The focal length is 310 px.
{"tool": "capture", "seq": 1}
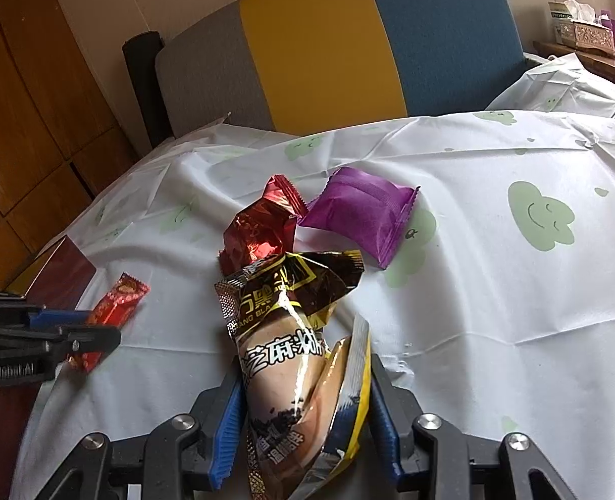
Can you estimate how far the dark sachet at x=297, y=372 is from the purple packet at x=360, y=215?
10.1 centimetres
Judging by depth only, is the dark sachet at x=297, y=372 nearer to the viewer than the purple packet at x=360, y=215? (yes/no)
yes
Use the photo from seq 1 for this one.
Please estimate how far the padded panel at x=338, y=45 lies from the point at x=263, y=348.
82.6 centimetres
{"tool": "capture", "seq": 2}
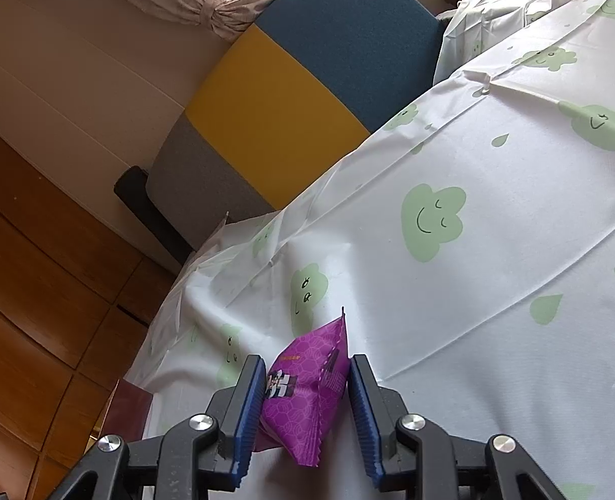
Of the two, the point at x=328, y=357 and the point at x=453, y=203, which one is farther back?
the point at x=453, y=203
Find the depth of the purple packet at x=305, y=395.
9.9 centimetres
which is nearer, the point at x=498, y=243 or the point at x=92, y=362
the point at x=498, y=243
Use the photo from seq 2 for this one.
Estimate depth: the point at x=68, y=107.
102.8 centimetres
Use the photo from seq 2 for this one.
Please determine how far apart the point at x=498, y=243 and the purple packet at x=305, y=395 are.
10.0 centimetres
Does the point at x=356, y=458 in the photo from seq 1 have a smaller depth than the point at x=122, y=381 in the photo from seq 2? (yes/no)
yes
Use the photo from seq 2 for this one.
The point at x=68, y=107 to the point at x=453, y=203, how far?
162.8 centimetres
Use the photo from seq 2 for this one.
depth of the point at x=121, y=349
111.6 centimetres
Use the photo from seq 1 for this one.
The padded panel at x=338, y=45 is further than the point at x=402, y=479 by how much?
62.6 centimetres
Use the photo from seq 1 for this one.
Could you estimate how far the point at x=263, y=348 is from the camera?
9.2 centimetres
